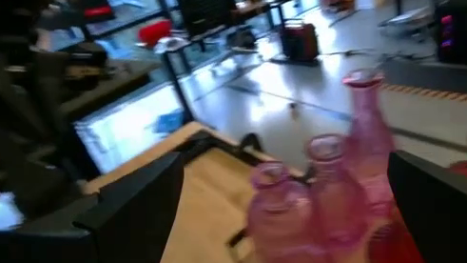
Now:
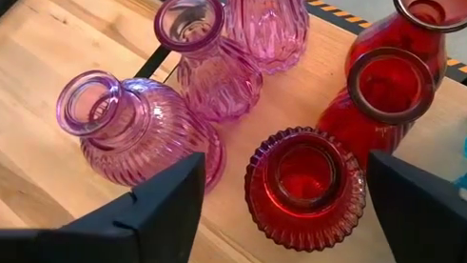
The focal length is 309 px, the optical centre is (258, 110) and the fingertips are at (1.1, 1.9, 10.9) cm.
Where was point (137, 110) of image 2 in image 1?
[291, 191]
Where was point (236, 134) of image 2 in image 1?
[347, 262]
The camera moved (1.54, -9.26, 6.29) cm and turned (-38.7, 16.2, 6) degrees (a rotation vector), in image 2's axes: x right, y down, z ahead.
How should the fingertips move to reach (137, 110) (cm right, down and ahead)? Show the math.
Same point in image 1: (291, 191)
Lens distortion: small
Without the rotation = (291, 191) rotated by (38.7, -16.2, -6) degrees = (196, -28)
Disparity in y = -28 - 110 = -138 px
Pixels from centre = -28 - 110 = -138 px
Depth = (focal length * move down - pixels from centre * move ahead) / disparity = (309 * (-9.26) - (-138) * 6.29) / (-138) = (-2861.34 - (-868.02)) / (-138) = -1993.32 / (-138) = 14.4 cm
Right of the camera = (x - centre x) * depth / focal length = (137 - 258) * 14.4 / 309 = -5.6 cm
Down from the camera = (y - centre y) * depth / focal length = (110 - 110) * 14.4 / 309 = 0.0 cm
Offset = (right, down, depth) - fingertips = (-5.6, 0.0, 14.4) - (1.1, 1.9, 10.9) = (-6.7, -1.9, 3.5) cm
Would closing now pinch that exact spot? no
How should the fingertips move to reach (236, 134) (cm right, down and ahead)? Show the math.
Same point in image 1: (347, 262)
Lens distortion: small
Without the rotation = (347, 262) rotated by (38.7, -16.2, -6) degrees = (254, 35)
Disparity in y = 35 - 134 = -99 px
Pixels from centre = 35 - 110 = -75 px
Depth = (focal length * move down - pixels from centre * move ahead) / disparity = (309 * (-9.26) - (-75) * 6.29) / (-99) = (-2861.34 - (-471.75)) / (-99) = -2389.59 / (-99) = 24.1 cm
Right of the camera = (x - centre x) * depth / focal length = (236 - 258) * 24.1 / 309 = -1.7 cm
Down from the camera = (y - centre y) * depth / focal length = (134 - 110) * 24.1 / 309 = 1.9 cm
Offset = (right, down, depth) - fingertips = (-1.7, 1.9, 24.1) - (1.1, 1.9, 10.9) = (-2.8, 0.0, 13.2) cm
Would closing now pinch that exact spot? no
